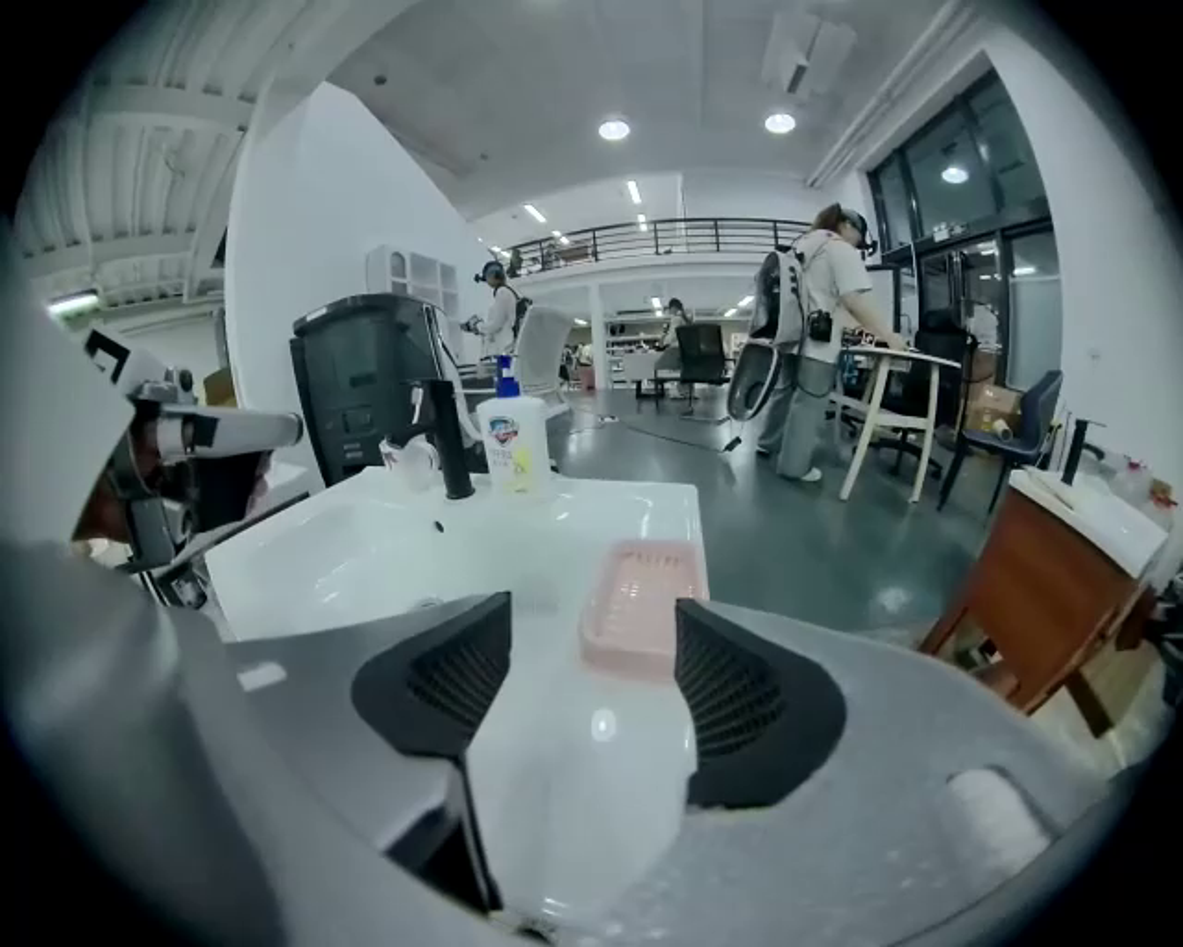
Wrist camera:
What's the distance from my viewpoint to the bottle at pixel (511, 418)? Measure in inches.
Approx. 12.9 in
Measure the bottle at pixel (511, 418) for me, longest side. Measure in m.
Approx. 0.156 m
